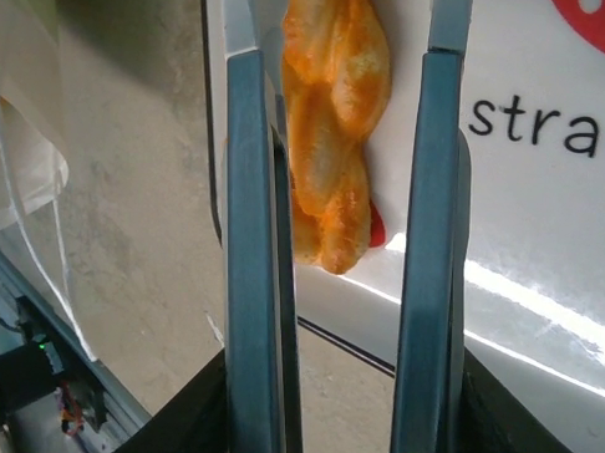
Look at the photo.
Query: How deep is the white strawberry-print tray at <599, 90> relative to the fingertips, in the gripper's pointing direction in centimetres? Leave out the unit.
Result: 6.2
Query: distance gripper fingertips→the brown loaf at <335, 60> in centimetres? Leave out the unit.
Result: 10.3
Query: am I lined up on the white strawberry-print tray at <599, 90> to within 3 centimetres
(Y/N)
Result: N.
